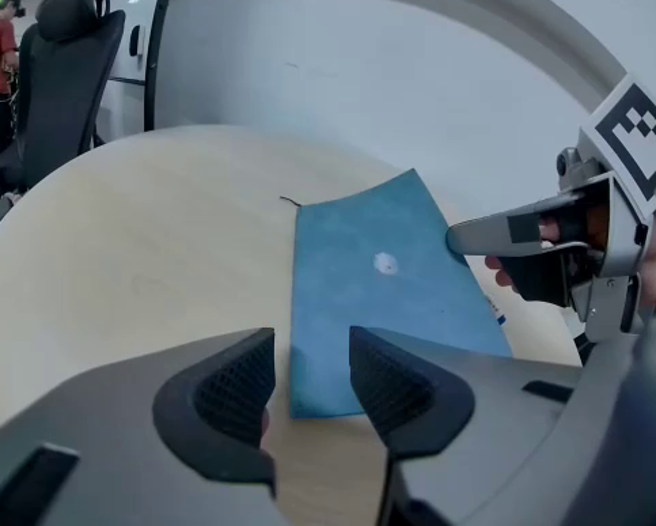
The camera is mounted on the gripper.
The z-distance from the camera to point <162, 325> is 0.113 m.
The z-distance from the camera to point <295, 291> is 0.168 m.
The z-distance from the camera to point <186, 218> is 0.186 m.
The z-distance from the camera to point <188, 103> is 0.831 m.
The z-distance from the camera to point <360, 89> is 0.597 m.
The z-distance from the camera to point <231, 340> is 0.082 m.
